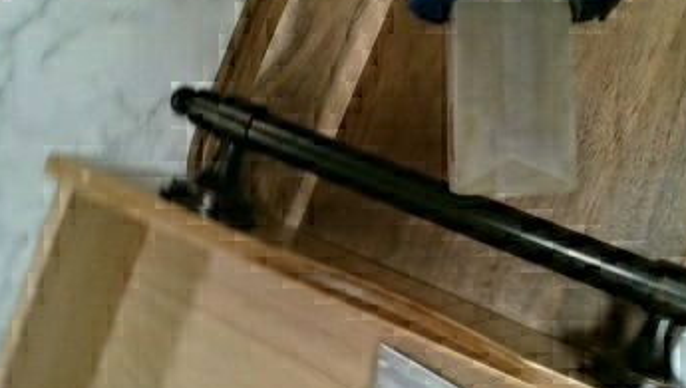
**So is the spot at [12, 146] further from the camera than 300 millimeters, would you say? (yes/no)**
Yes.

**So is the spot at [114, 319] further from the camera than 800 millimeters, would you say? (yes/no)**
No.

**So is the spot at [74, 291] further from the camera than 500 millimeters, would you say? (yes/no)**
No.

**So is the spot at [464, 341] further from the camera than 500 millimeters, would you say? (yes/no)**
No.

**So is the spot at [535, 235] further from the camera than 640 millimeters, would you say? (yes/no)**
No.

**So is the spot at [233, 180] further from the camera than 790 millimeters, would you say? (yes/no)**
No.

